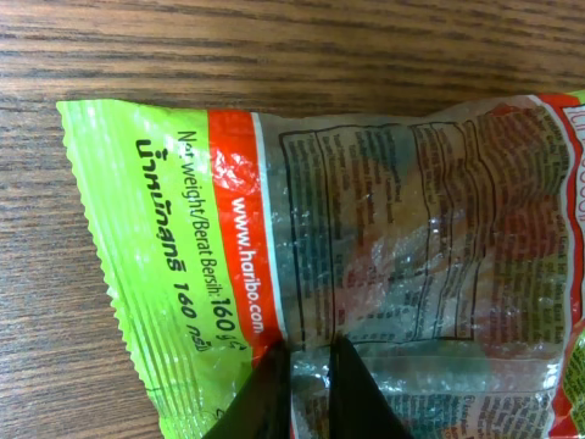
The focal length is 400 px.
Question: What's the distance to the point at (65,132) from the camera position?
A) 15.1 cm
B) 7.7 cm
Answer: B)

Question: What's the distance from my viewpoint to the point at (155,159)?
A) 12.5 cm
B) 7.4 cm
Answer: B)

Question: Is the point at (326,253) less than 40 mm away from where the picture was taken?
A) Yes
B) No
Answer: B)

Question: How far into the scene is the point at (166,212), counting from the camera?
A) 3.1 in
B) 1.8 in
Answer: A)

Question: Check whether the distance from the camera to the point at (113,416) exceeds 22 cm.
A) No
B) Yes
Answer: A)

